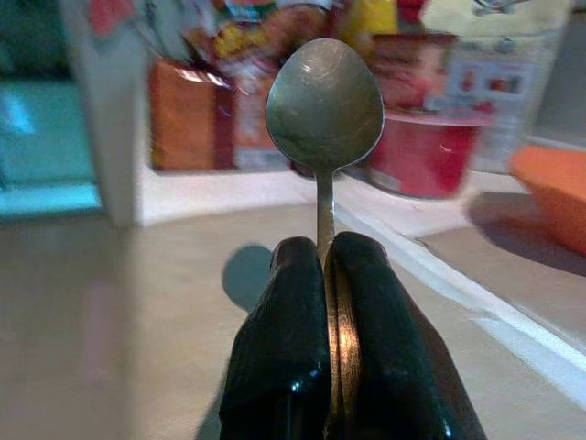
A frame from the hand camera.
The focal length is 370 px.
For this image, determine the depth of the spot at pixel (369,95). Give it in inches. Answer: 5.2 inches.
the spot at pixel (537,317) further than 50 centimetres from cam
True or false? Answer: False.
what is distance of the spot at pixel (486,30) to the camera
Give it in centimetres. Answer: 43.8 centimetres.
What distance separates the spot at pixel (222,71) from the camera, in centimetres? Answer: 40.6 centimetres.
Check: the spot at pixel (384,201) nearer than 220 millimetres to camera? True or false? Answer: False.
